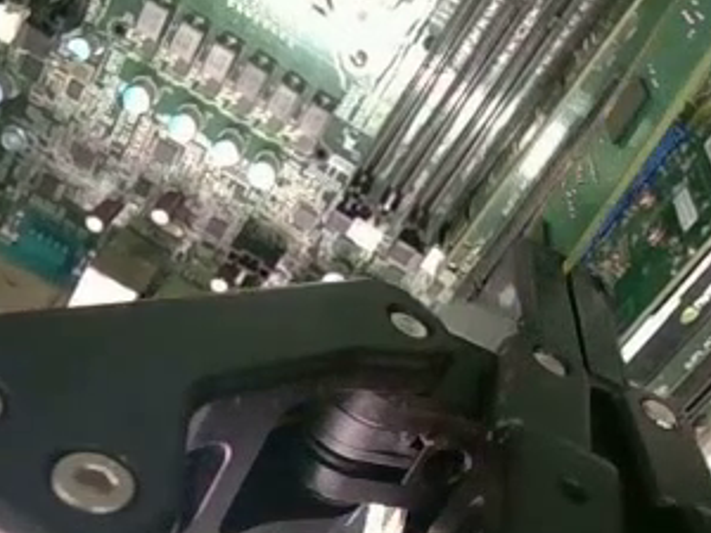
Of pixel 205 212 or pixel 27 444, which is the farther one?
pixel 205 212

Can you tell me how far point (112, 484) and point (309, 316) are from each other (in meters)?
0.039

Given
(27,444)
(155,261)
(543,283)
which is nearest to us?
(27,444)

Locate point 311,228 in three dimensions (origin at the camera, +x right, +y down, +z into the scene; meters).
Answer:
(-0.013, -0.012, 0.305)

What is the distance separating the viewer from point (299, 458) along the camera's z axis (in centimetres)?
11.1

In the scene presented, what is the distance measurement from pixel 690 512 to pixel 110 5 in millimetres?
236

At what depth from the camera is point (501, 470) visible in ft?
0.307

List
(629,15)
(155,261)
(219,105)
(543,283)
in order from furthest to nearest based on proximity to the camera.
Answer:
(155,261) → (219,105) → (629,15) → (543,283)

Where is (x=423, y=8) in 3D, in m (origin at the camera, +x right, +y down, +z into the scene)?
(0.019, -0.071, 0.265)

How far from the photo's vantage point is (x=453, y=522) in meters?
0.099

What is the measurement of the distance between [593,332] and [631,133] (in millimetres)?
43

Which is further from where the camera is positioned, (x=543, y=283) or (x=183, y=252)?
(x=183, y=252)

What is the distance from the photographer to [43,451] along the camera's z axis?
0.249 feet

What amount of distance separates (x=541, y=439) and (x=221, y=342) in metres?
0.035

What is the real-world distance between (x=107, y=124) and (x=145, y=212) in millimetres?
29

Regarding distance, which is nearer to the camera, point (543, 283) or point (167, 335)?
point (167, 335)

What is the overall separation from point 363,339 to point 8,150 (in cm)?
23.0

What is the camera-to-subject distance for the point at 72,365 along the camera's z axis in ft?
0.283

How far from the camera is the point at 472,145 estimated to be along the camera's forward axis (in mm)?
279

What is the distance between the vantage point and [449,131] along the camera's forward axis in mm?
280

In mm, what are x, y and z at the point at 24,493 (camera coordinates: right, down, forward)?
(-24, 17, 71)

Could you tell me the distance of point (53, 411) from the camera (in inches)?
3.17

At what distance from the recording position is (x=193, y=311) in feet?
0.331
